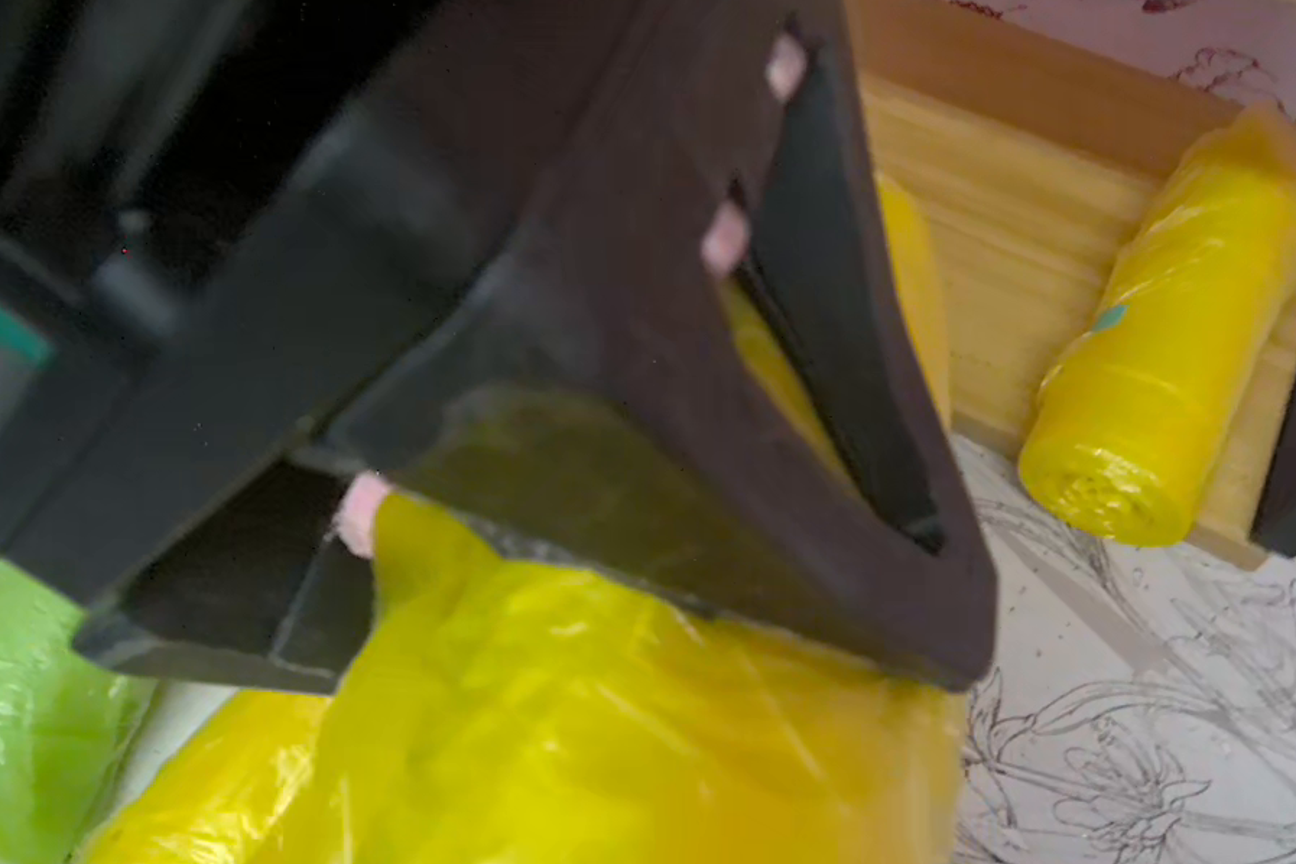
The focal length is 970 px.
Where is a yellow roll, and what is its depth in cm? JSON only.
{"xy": [1139, 396], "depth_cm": 29.2}
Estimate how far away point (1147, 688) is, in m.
0.304
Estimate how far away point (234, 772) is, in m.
0.252
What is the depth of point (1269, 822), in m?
0.285
